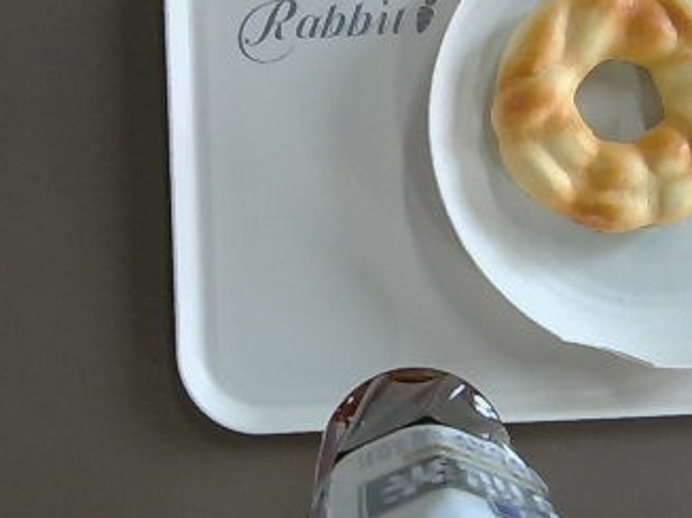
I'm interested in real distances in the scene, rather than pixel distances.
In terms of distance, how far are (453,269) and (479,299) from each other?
0.055ft

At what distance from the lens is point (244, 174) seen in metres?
0.426

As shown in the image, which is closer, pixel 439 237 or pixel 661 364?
pixel 661 364

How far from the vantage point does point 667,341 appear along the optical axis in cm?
40.2

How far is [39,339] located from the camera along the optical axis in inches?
16.97

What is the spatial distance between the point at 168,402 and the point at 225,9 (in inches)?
6.80

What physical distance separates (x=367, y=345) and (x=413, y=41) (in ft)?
0.440

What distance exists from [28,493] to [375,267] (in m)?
0.177

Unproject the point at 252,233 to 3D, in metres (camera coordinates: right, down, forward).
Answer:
(-0.040, -0.011, 0.426)

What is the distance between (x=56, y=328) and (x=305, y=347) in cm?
10.8

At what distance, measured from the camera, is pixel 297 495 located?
0.425 m

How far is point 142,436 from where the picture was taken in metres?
0.429

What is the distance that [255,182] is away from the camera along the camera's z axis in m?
0.426

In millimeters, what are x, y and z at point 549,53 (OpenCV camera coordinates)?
(83, -83, 391)

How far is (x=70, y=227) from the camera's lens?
43.0 cm

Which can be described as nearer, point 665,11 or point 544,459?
point 665,11

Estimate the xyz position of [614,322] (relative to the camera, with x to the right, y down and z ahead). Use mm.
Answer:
(113, 27, 410)

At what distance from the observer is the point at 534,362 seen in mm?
419

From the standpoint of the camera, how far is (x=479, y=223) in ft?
1.350

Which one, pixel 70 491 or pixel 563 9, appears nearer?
pixel 563 9

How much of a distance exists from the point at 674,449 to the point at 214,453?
0.642ft
